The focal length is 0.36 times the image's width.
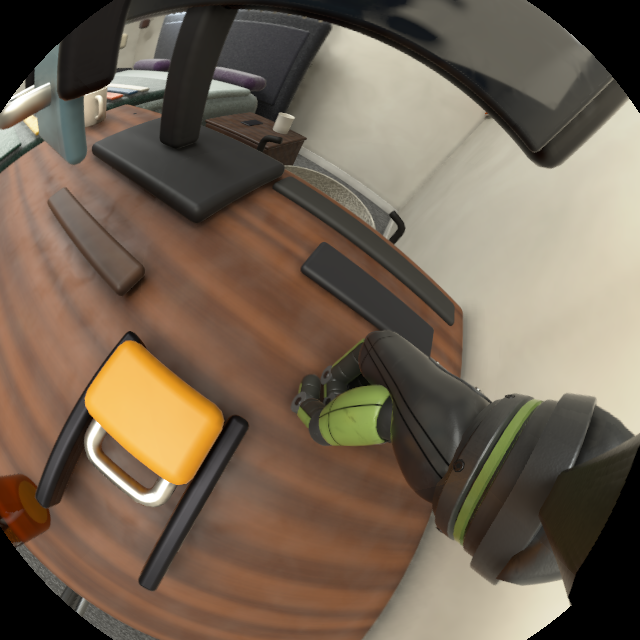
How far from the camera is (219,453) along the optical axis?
0.110 metres

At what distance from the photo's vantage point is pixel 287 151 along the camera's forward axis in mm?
1011

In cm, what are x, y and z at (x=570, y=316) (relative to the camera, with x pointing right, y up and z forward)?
(30.8, 0.4, 16.0)

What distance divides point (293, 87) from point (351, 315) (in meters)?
1.920

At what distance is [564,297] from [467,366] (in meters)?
0.186

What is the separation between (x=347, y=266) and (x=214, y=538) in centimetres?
29.3

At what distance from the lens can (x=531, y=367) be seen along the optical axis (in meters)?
0.192

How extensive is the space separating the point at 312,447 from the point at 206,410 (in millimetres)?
105

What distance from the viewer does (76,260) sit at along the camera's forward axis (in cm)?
12.8

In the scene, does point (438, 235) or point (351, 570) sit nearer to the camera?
point (351, 570)

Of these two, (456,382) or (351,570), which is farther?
(351,570)

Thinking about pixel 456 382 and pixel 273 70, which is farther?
pixel 273 70

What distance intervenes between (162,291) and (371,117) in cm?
211.2

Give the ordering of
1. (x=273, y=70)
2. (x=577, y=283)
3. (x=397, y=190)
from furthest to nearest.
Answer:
(x=397, y=190) > (x=273, y=70) > (x=577, y=283)

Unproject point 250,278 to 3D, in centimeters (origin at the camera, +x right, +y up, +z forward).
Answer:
(-6.6, 4.0, 21.0)

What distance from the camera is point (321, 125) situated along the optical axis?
5.084 ft

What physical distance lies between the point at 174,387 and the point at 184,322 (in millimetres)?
87

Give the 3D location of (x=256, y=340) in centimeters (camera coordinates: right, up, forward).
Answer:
(-5.3, -1.7, 18.7)

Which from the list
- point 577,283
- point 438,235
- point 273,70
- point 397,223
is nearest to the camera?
point 577,283

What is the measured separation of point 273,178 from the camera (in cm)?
28.0

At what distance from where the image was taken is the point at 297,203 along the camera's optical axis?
0.943ft

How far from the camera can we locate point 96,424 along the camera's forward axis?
0.246ft

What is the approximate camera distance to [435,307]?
318mm
